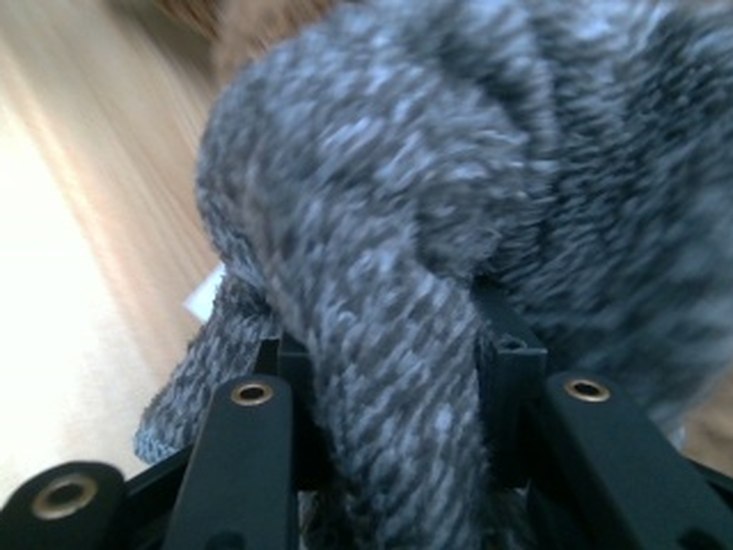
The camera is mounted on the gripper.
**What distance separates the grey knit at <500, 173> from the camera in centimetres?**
approximately 8.2 cm

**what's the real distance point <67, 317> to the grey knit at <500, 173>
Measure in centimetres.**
approximately 13.5 cm

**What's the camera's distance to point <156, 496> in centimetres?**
approximately 6.3 cm

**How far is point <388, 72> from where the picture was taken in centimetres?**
approximately 8.1 cm

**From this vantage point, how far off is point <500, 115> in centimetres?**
approximately 8.3 cm

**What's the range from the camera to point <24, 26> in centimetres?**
approximately 19.8 cm

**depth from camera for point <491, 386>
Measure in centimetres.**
approximately 7.6 cm

